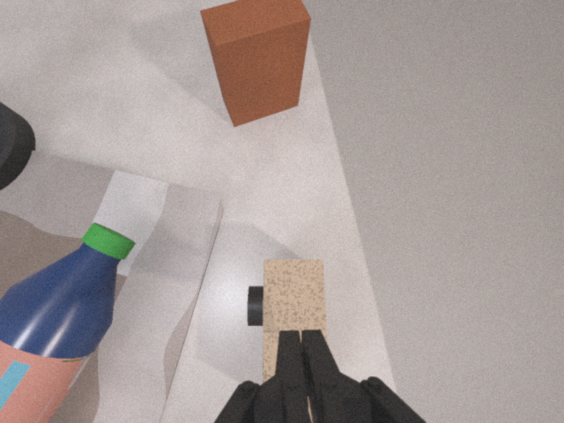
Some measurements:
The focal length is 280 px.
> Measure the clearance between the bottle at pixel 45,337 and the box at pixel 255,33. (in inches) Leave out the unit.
5
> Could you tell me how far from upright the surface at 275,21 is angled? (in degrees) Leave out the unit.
89
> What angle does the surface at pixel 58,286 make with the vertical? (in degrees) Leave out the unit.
62
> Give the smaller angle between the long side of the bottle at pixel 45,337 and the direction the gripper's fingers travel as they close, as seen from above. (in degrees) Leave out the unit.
61
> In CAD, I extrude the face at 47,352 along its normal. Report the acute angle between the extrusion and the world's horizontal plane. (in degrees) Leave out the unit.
49
